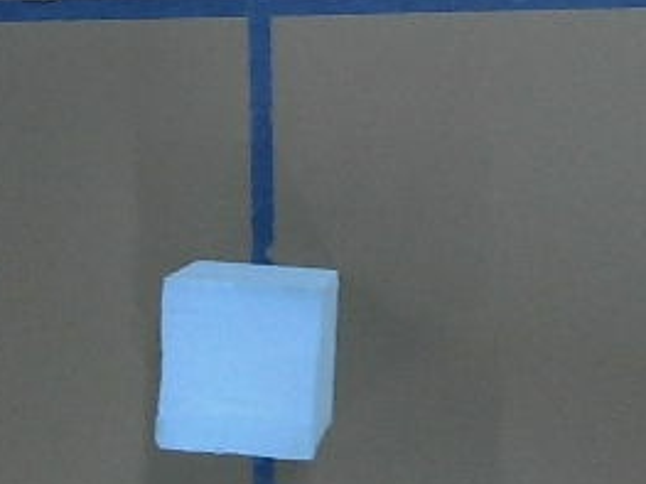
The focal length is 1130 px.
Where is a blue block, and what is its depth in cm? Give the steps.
Pixel: (246, 327)
Edge pixels: (242, 454), (252, 267)
Apparent span = √((252 - 242)² + (454 - 267)²) = 187 px
Physical span ≈ 6.6 cm
Depth = focal length · physical span / apparent span = 1130 · 6.6 / 187 = 39.9 cm
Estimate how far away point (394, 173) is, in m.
0.476
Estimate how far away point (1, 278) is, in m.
0.492
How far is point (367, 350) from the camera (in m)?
0.475
